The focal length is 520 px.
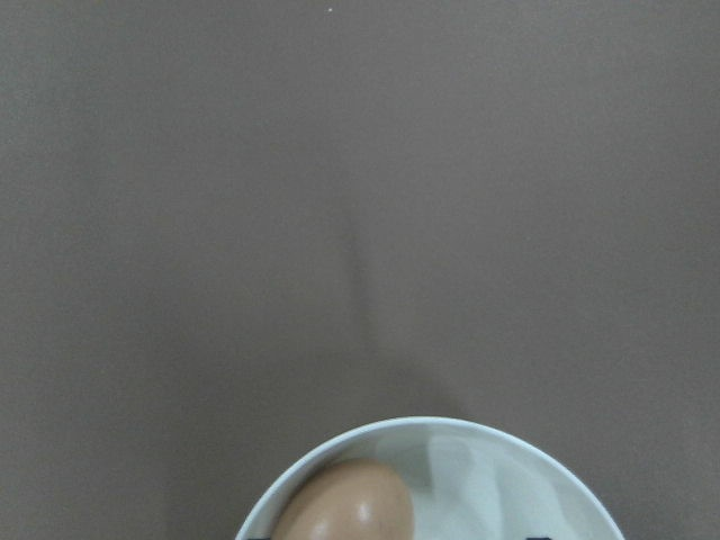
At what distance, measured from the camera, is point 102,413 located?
201mm

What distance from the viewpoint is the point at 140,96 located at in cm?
21.6

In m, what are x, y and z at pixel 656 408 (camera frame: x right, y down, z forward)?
(0.112, 0.052, 0.198)

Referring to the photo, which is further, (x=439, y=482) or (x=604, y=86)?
(x=604, y=86)

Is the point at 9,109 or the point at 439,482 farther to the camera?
the point at 9,109

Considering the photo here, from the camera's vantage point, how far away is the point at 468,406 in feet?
0.655

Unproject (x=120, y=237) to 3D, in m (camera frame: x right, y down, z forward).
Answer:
(-0.096, -0.014, 0.209)

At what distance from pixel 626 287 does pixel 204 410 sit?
0.558ft

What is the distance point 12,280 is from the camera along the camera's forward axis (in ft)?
0.682

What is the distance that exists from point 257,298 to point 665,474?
0.168 m

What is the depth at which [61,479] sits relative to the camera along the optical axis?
19.9 cm

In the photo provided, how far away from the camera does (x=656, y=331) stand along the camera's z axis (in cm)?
20.2

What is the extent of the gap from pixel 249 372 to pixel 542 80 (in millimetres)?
166

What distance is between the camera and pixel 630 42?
215 mm

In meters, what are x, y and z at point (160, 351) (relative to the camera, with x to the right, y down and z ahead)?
(-0.078, 0.031, 0.204)

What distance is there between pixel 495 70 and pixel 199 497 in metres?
0.205

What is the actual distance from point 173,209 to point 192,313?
0.139 ft

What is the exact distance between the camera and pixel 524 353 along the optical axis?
7.93 inches

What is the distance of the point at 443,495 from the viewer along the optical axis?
7.57 inches

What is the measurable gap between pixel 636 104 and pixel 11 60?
0.852ft
